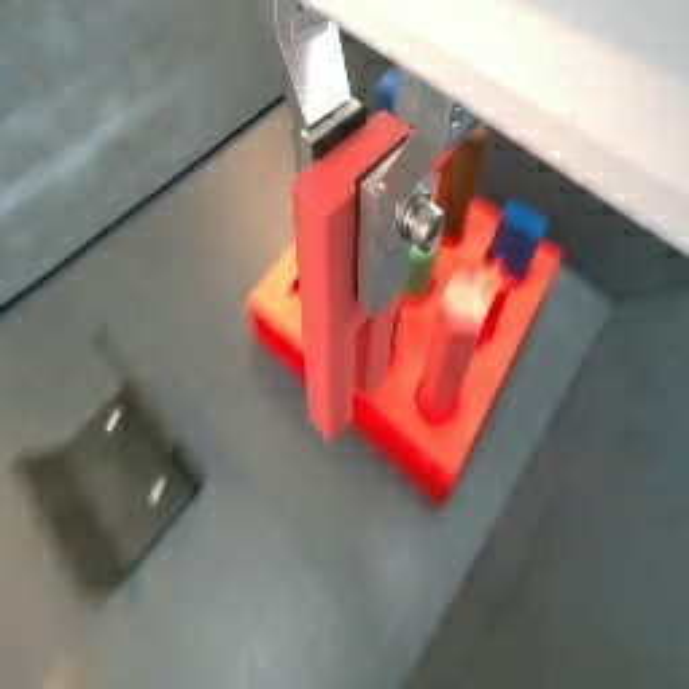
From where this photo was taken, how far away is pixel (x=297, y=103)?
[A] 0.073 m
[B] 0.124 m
[B]
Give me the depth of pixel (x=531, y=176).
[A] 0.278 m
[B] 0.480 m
[B]
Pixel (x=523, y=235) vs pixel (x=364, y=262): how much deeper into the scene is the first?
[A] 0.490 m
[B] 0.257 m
[B]
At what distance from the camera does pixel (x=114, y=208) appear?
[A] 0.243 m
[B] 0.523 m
[B]
